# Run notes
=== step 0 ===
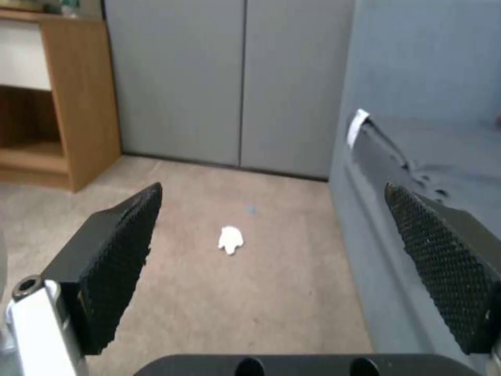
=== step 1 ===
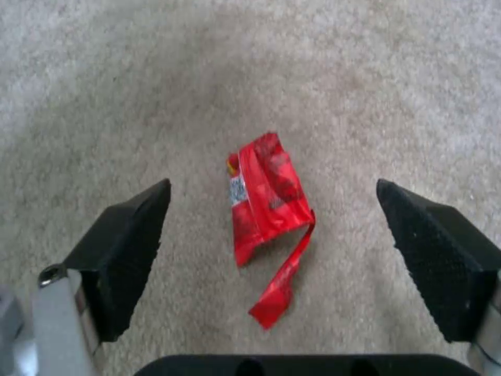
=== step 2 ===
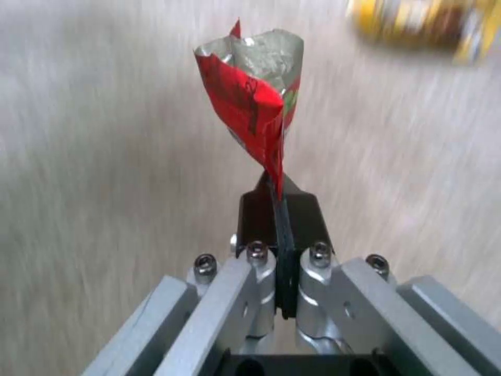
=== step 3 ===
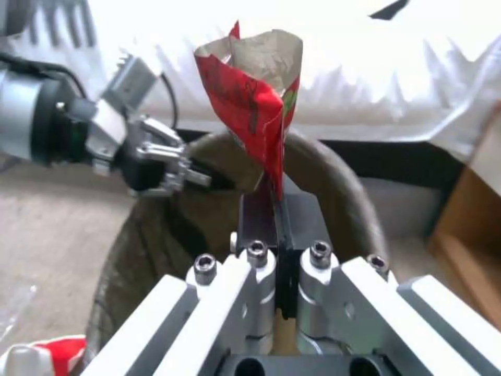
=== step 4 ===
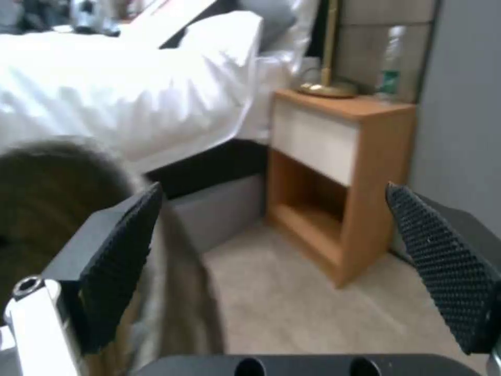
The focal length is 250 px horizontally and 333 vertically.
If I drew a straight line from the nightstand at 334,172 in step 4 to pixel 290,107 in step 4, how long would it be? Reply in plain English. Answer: Close to 230 millimetres.
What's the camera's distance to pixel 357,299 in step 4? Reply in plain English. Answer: Pixel 357,299 in step 4 sits about 823 millimetres away.
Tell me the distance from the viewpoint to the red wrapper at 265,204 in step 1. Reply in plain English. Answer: About 150 millimetres.
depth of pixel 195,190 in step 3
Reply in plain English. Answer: 351 millimetres from the camera.
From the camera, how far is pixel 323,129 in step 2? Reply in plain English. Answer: Close to 230 millimetres.
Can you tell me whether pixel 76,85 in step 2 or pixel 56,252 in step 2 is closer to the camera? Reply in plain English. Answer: Pixel 56,252 in step 2 is the nearer one.
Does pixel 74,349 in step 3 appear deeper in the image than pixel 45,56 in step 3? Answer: Nope
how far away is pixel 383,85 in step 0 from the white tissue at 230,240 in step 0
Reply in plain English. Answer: My estimate is 599 millimetres.
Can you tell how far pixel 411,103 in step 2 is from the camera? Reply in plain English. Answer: 253 millimetres from the camera.
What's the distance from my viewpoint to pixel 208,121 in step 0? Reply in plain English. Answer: That's 1112 millimetres.
